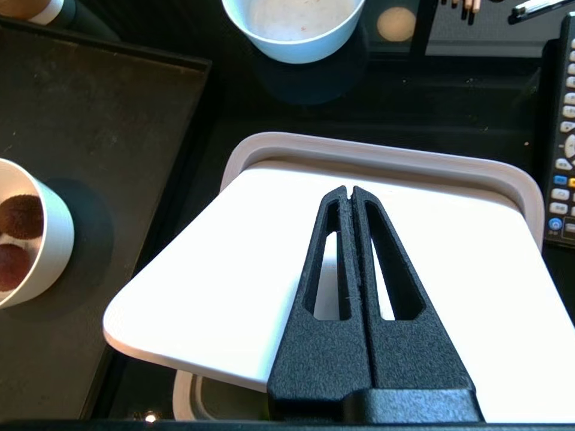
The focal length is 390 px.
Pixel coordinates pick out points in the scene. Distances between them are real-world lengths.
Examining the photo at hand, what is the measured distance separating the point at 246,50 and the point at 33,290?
0.245 m

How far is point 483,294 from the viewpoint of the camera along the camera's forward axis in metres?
0.114

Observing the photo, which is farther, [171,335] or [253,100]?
[253,100]

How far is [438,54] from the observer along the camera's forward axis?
295 millimetres

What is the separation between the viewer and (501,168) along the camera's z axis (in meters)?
0.156

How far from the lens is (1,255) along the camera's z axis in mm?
292

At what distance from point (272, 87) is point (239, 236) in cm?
20.9

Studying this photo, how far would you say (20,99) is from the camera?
1.118 ft

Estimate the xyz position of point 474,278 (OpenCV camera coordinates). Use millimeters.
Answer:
(60, 20, 119)

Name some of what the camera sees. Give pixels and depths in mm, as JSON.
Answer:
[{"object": "white bowl", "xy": [54, 233], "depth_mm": 280}]

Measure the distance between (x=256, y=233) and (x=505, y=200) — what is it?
0.105 metres

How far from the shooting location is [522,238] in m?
0.135

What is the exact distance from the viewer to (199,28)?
336 mm

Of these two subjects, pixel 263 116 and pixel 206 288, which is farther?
pixel 263 116

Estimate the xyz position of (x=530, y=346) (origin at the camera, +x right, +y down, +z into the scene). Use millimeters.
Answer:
(70, 38, 103)

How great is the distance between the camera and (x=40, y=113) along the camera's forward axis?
33.6 centimetres

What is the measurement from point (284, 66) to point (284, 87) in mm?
18

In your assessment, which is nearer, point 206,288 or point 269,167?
point 206,288
